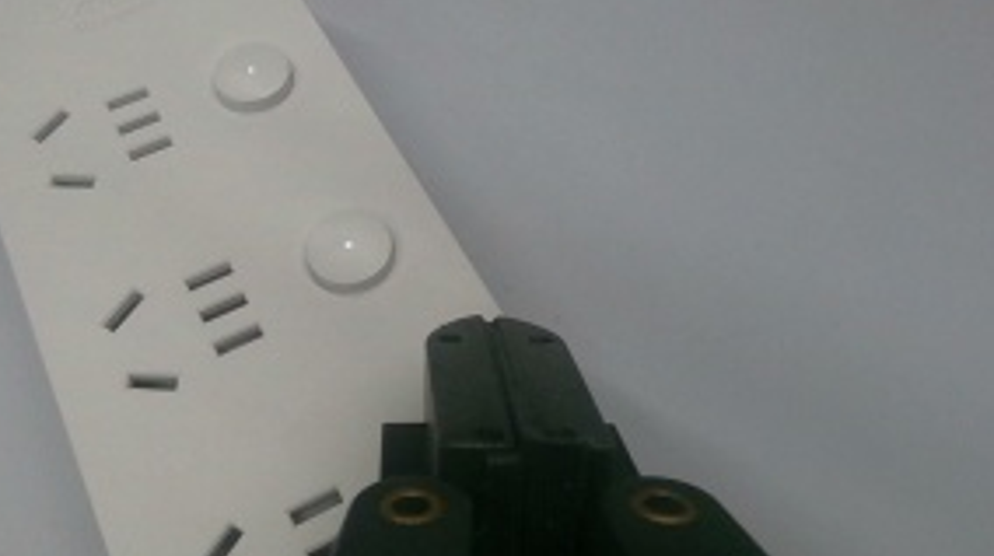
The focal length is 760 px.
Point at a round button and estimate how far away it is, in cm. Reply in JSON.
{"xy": [253, 68], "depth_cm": 13.6}
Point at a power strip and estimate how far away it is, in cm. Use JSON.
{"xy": [243, 271], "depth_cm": 12.0}
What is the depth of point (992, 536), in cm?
13.3
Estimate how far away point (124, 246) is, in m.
0.122
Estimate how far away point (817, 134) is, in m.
0.171
